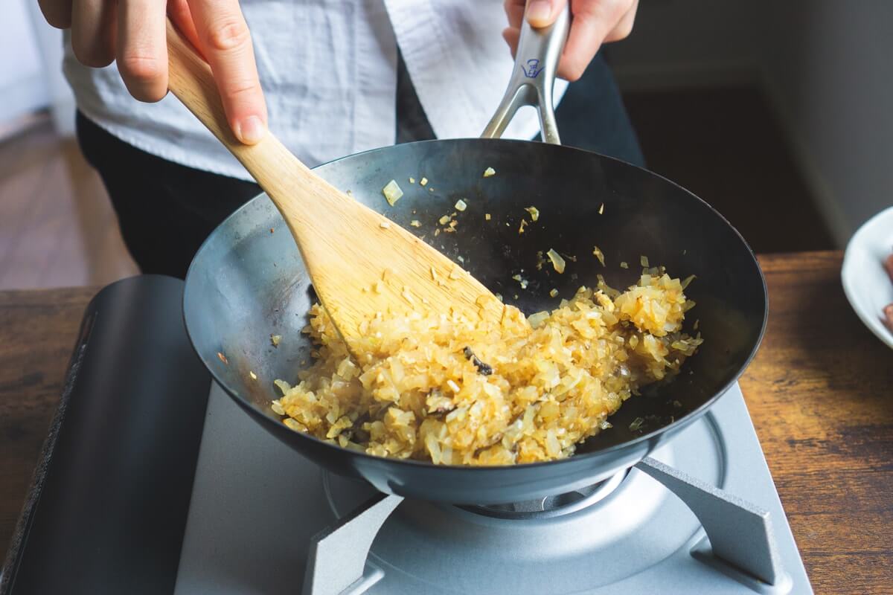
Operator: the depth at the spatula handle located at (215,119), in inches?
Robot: 24.0
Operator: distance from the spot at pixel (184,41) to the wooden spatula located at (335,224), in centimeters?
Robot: 11.7
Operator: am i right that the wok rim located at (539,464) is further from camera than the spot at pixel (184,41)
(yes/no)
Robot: No
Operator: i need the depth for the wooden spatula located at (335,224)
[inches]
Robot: 24.9
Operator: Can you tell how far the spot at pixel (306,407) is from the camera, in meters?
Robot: 0.607
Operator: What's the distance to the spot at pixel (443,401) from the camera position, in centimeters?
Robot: 58.3
